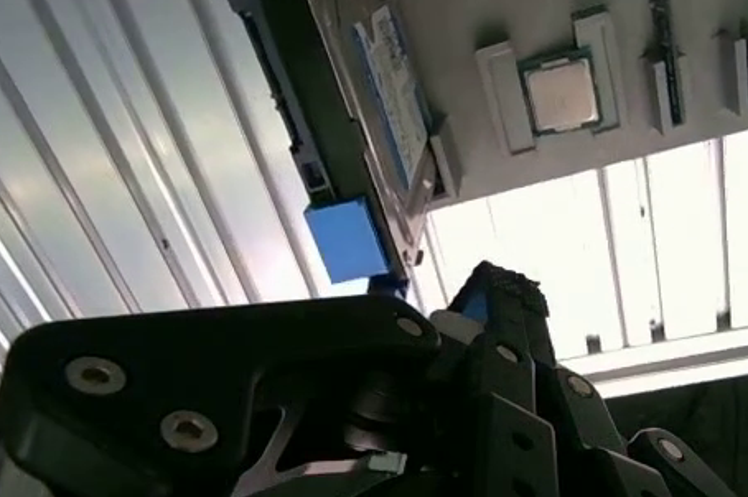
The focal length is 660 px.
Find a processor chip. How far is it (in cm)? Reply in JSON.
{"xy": [559, 86], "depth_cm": 31.6}
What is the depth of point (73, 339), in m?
0.076
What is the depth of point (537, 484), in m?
0.086
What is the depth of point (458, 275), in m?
0.394
